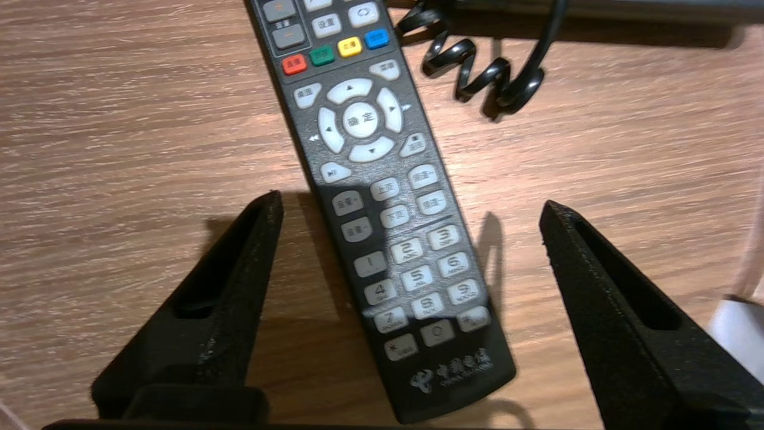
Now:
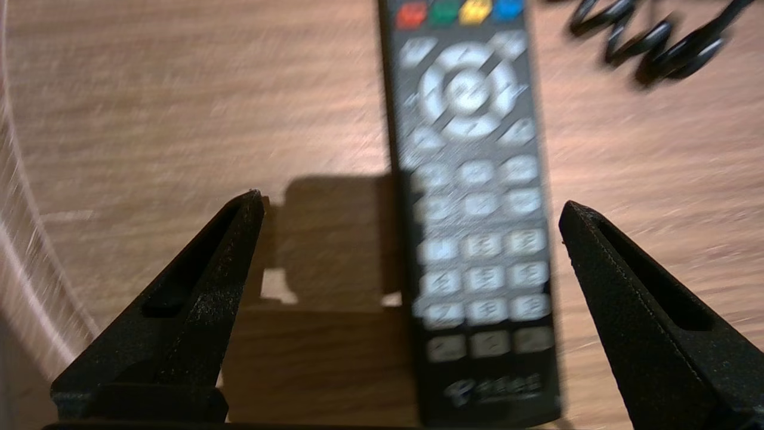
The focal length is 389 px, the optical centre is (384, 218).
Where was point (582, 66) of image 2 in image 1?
[436, 102]
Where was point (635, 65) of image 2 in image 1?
[483, 99]
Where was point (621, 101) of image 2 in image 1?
[474, 131]
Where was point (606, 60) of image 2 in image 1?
[456, 95]
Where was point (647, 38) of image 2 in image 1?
[490, 76]
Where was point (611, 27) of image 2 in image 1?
[459, 65]
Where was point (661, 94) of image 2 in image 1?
[506, 124]
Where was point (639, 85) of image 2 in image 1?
[487, 116]
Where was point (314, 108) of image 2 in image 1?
[188, 149]
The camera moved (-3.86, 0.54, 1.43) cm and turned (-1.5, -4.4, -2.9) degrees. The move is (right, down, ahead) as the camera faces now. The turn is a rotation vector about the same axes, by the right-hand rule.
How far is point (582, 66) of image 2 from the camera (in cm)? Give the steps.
Same point in image 1: (436, 102)
Lens distortion: small
Corrected for the turn = (436, 102) rotated by (1.5, 4.4, 2.9) degrees = (474, 93)
Parallax in x = 474 − 582 = -108 px
Pixels from centre = 474 − 384 = 90 px
Depth = (focal length × move right − pixels from centre × move ahead) ÷ parallax = (389 × (-3.86) − 90 × 1.43) ÷ (-108) = (-1501.54 − 128.7) ÷ (-108) = -1630.24 ÷ (-108) = 15.1 cm
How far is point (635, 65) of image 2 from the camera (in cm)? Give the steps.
Same point in image 1: (483, 99)
Lens distortion: small
Corrected for the turn = (483, 99) rotated by (1.5, 4.4, 2.9) degrees = (523, 91)
Parallax in x = 523 − 635 = -112 px
Pixels from centre = 523 − 384 = 139 px
Depth = (focal length × move right − pixels from centre × move ahead) ÷ parallax = (389 × (-3.86) − 139 × 1.43) ÷ (-112) = (-1501.54 − 198.77) ÷ (-112) = -1700.31 ÷ (-112) = 15.2 cm
